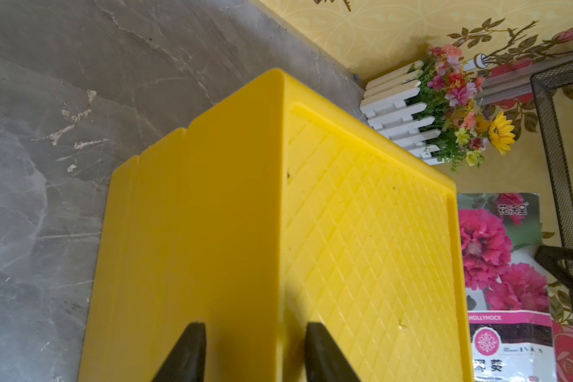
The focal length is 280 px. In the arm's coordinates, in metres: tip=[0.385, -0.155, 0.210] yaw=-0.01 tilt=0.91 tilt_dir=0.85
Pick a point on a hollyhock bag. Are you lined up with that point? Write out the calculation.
Hollyhock bag: at (499, 218)
Spot straight below the gripper: (249, 339)
Error right in the picture ≈ 0.276 m
Error up in the picture ≈ 0.046 m
Picture right, in the arm's axes = (cos(yaw), sin(yaw)) = (cos(-0.01), sin(-0.01)) = (1.000, -0.010)
Picture up, in the arm's axes = (-sin(yaw), cos(yaw)) = (0.010, 1.000)
Move = error right * picture right + error up * picture up = 0.276 * (1.000, -0.010) + 0.046 * (0.010, 1.000) = (0.276, 0.043) m
New position = tip + move = (0.385, -0.155) + (0.276, 0.043) = (0.661, -0.112) m
Length of the move = sqrt(0.276^2 + 0.043^2) = 0.279 m
Lined up (within 0.02 m)? 0.279 >= 0.02, so no
